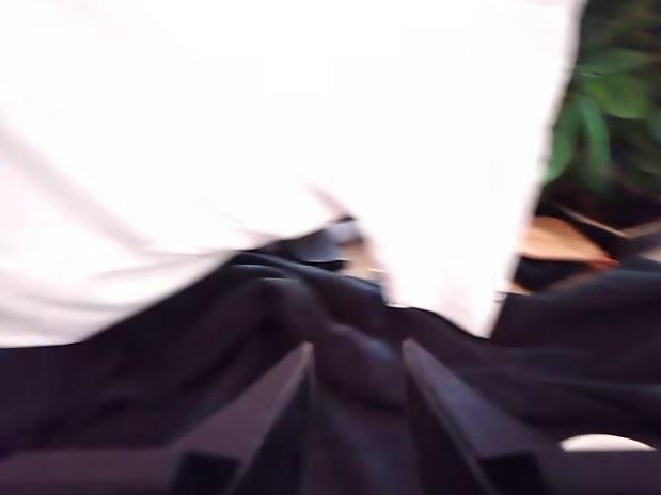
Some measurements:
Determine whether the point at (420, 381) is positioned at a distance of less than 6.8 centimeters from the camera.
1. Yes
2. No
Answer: 2.
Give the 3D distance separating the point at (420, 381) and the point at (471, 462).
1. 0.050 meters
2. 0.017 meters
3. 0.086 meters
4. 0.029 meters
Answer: 4.
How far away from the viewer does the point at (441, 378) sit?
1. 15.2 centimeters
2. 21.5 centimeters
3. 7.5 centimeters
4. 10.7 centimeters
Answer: 4.
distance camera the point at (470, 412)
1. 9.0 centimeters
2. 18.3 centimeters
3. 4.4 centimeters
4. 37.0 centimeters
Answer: 1.
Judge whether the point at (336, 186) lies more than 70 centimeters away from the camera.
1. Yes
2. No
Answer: 2.
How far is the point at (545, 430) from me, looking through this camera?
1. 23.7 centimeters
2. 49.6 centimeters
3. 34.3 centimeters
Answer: 3.
